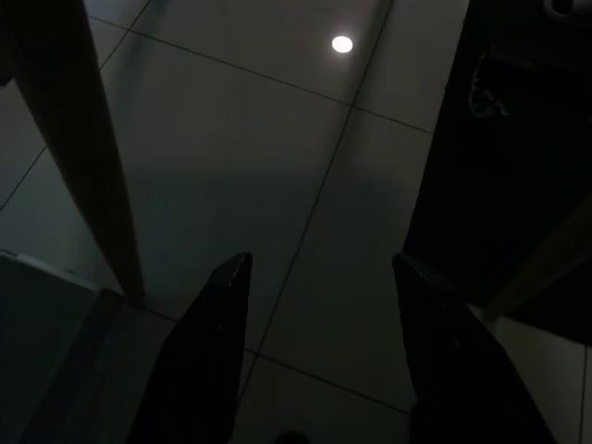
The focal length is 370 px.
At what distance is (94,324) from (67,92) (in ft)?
1.581

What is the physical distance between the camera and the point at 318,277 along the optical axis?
0.718 m

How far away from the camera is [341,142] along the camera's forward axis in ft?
2.715

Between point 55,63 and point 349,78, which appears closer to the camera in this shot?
point 55,63

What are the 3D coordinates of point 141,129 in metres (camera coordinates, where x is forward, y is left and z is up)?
(0.810, 0.340, 0.203)

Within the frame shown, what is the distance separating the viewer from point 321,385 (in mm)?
648

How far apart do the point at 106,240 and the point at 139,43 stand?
0.676 meters

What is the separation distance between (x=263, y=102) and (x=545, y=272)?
0.645 meters

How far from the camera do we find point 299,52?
0.900m

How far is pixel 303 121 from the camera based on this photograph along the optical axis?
840mm

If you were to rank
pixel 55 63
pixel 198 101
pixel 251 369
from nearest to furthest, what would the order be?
pixel 55 63
pixel 251 369
pixel 198 101

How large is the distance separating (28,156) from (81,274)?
294 mm

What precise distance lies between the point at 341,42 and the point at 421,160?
36.5 cm

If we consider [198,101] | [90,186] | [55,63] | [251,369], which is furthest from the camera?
[198,101]

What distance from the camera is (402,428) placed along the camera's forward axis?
62.8cm

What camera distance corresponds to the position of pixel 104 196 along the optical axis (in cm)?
34.3

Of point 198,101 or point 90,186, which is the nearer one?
point 90,186

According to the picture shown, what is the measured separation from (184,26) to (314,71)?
0.345m

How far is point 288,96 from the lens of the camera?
2.819 ft

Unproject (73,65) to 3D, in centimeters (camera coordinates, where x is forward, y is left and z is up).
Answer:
(23.0, 13.9, 9.8)

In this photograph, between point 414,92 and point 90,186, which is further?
point 414,92

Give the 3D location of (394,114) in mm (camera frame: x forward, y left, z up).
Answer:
(854, -229, 250)

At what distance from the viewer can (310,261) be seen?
28.72 inches
